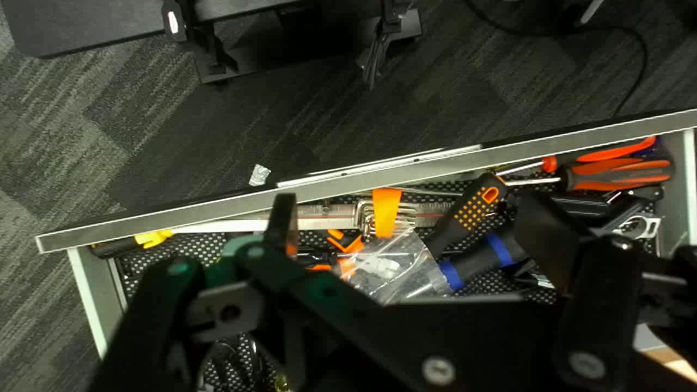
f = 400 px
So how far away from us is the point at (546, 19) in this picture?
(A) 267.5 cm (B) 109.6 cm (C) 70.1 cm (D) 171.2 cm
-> B
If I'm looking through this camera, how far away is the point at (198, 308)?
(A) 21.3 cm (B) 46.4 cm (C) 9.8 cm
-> C
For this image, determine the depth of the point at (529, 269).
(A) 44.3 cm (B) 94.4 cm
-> A
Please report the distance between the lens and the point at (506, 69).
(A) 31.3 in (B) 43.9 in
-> B
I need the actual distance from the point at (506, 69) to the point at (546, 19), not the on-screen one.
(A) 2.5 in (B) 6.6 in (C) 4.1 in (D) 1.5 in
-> B
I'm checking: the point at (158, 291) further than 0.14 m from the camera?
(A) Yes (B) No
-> B
